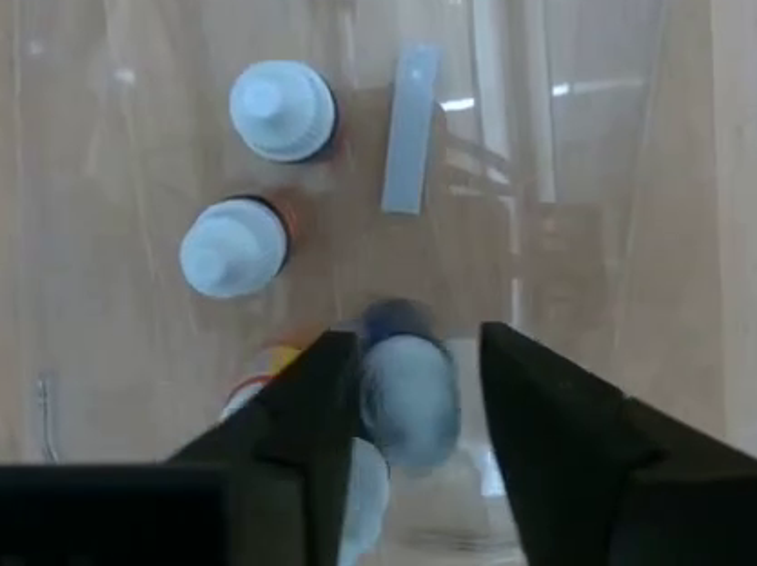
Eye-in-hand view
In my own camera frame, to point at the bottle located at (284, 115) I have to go up.
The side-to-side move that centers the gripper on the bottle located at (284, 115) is 0.024 m left.
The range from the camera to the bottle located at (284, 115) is 0.102 m.
